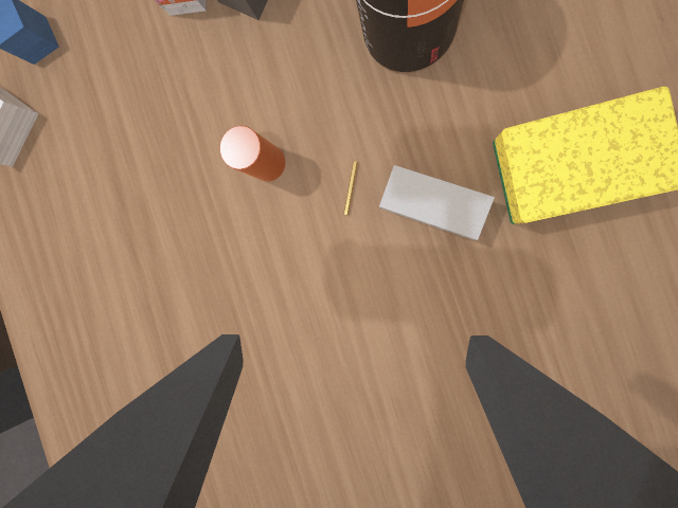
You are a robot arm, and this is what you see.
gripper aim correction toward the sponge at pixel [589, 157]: Right 16.4cm / up 3.2cm.
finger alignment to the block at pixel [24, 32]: Left 28.8cm / up 12.1cm.
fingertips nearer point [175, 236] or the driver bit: The driver bit.
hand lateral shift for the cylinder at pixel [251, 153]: Left 6.9cm.
